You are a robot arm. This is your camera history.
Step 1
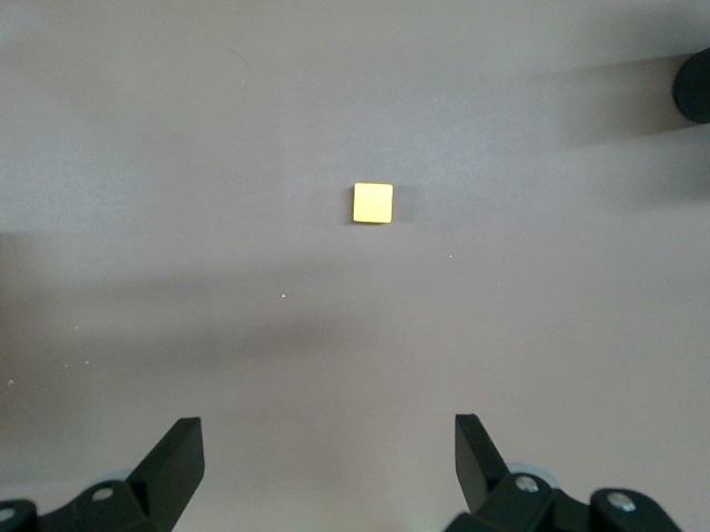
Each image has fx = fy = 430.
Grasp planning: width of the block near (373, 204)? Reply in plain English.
52 mm or so.
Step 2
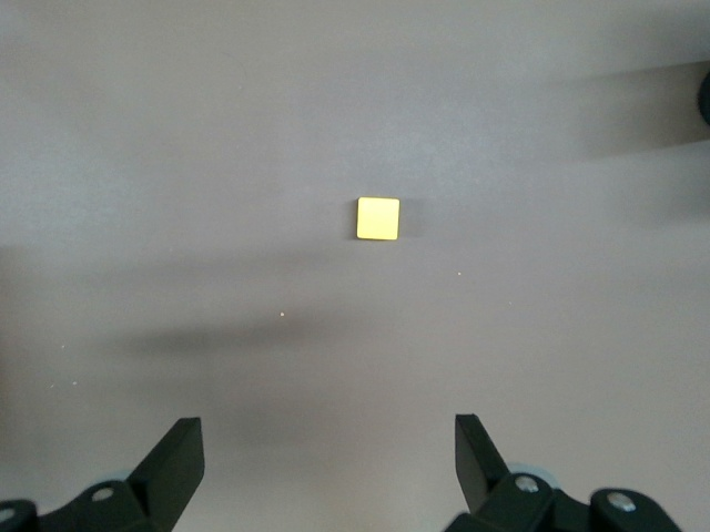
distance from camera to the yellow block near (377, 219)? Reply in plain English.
Looks like 523 mm.
